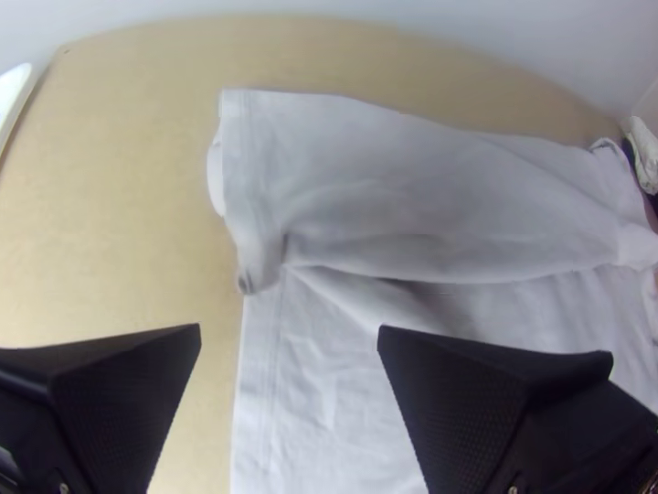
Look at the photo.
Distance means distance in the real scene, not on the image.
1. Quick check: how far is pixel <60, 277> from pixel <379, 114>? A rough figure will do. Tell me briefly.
Going straight from pixel <60, 277> to pixel <379, 114> covers 269 mm.
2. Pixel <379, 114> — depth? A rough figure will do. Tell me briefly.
The range from the camera to pixel <379, 114> is 249 mm.
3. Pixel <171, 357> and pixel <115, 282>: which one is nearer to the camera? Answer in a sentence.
Between pixel <171, 357> and pixel <115, 282>, the lens is nearest to pixel <171, 357>.
